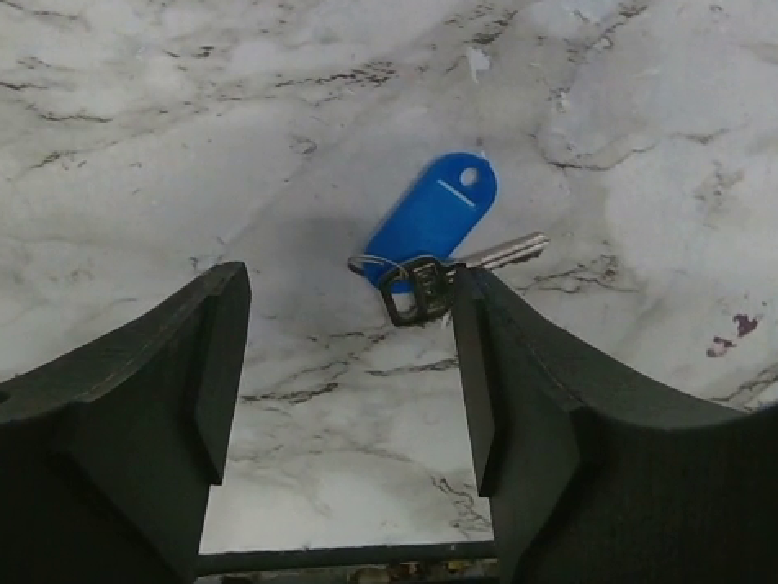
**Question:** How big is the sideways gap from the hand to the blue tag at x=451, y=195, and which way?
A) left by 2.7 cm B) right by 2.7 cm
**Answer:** B) right by 2.7 cm

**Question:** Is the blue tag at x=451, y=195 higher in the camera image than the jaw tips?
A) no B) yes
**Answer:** B) yes

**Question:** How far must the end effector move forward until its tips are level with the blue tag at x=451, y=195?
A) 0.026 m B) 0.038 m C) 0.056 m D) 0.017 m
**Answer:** B) 0.038 m

